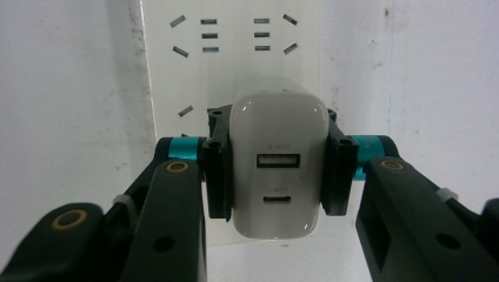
From the camera's viewpoint, the farther of the charger and the power strip is the power strip.
Measured across, the charger comes to 30 mm.
The segment joining the charger at (275, 170) and the power strip at (235, 53) has a length of 68 mm.
